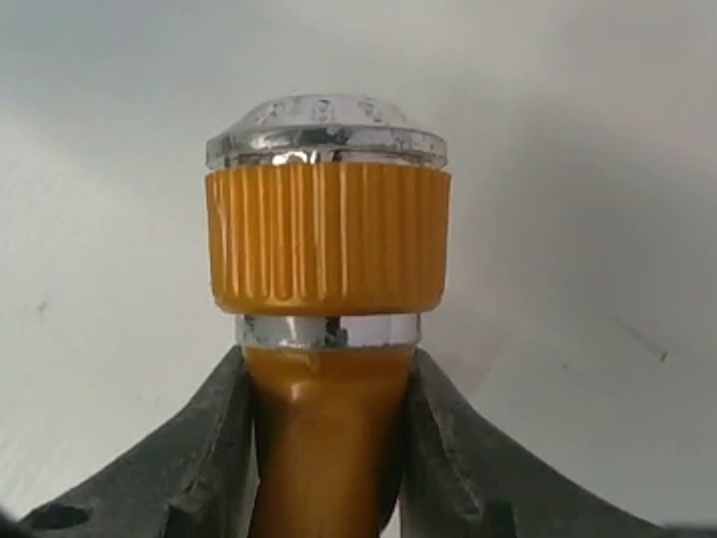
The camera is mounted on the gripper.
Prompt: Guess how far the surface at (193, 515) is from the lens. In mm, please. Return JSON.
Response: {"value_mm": 75}

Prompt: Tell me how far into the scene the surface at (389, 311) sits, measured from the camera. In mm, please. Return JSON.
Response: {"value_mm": 111}

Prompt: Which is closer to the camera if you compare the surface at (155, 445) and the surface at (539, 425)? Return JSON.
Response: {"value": "surface at (155, 445)"}

